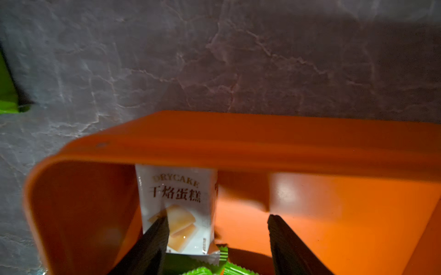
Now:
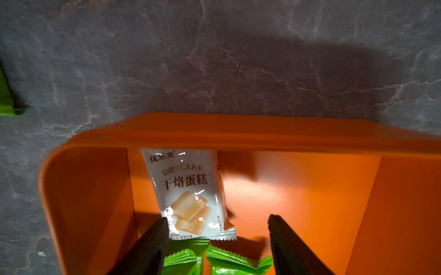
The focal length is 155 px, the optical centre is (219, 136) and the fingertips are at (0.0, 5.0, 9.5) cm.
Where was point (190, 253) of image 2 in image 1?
out of view
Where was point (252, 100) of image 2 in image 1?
[285, 97]
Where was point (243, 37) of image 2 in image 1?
[278, 18]
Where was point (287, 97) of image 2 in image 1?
[330, 93]
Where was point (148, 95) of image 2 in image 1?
[161, 90]
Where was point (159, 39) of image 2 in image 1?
[175, 24]
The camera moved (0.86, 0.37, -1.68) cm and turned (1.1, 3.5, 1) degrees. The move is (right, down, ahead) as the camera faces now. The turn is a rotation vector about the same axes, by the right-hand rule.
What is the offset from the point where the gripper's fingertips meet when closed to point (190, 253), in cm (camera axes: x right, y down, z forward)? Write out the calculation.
Match in image 1: out of view, so can't triangulate
Estimated depth ≈ 11.1 cm
Right of the camera ≈ -2.0 cm
Down from the camera ≈ 7.9 cm
Offset = (right, down, depth) − fingertips = (-2.0, 7.9, 11.1) − (0.0, 5.0, 9.5) = (-2.0, 2.9, 1.6) cm
Between the fingers? no
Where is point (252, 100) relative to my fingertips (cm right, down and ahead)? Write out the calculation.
Match in image 1: (285, 97)
Lens distortion: small
With the camera's turn undone = (285, 97) rotated by (-1.1, -3.5, -1) degrees = (273, 100)
Disparity in x = 273 − 252 = 21 px
Pixels from centre = 273 − 219 = 54 px
Depth = (focal length × move right − pixels from centre × move ahead) ÷ disparity = (155 × 0.86 − 54 × (-1.68)) ÷ 21 = (133.3 − (-90.72)) ÷ 21 = 224.02 ÷ 21 = 10.7 cm
Right of the camera ≈ 2.3 cm
Down from the camera ≈ -2.3 cm
Offset = (right, down, depth) − fingertips = (2.3, -2.3, 10.7) − (0.0, 5.0, 9.5) = (2.3, -7.3, 1.2) cm
Between the fingers? no
